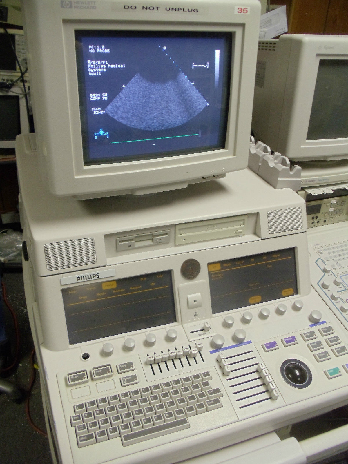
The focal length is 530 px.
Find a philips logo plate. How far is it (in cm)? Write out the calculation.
Pixel: (87, 276)
Edges: (60, 282), (114, 272)
Apparent size = √((114 − 60)² + (282 − 272)²) = 55 px
Physical size ≈ 10.5 cm
Distance from the camera = focal length × physical size / apparent size = 530 × 10.5 / 55 = 101.2 cm
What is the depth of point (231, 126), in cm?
105.5
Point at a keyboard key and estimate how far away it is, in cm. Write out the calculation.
Pixel: (154, 431)
Edges: (122, 440), (188, 422)
Apparent size = √((188 − 122)² + (440 − 422)²) = 68 px
Physical size ≈ 11.8 cm
Distance from the camera = focal length × physical size / apparent size = 530 × 11.8 / 68 = 92.0 cm
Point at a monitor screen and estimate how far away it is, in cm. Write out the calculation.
Pixel: (152, 92)
Edges: (80, 104), (229, 81)
Apparent size = √((229 − 80)² + (104 − 81)²) = 151 px
Physical size ≈ 27.7 cm
Distance from the camera = focal length × physical size / apparent size = 530 × 27.7 / 151 = 97.2 cm
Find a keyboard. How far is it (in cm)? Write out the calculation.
Pixel: (145, 411)
Edges: (75, 429), (221, 391)
Apparent size = √((221 − 75)² + (429 − 391)²) = 151 px
Physical size ≈ 26.6 cm
Distance from the camera = focal length × physical size / apparent size = 530 × 26.6 / 151 = 93.4 cm
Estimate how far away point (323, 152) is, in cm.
132.3
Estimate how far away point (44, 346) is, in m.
1.017
